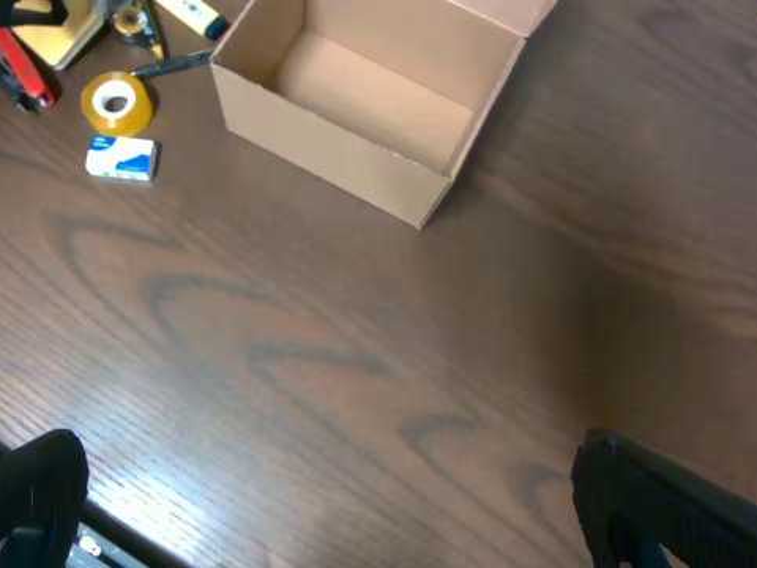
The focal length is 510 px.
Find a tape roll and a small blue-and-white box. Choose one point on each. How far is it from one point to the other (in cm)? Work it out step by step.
Tape roll: at (117, 109), depth ≈ 44.8 cm
Small blue-and-white box: at (122, 158), depth ≈ 42.7 cm
Offset across the image ≈ 5.0 cm
Depth offset = 44.8 − 42.7 = 2.1 cm
Distance = √(offset across the image² + depth offset²) = √(5.0² + 2.1²) = 5.4 cm
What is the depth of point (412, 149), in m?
0.456
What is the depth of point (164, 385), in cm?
40.0
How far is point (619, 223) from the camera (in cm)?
45.0
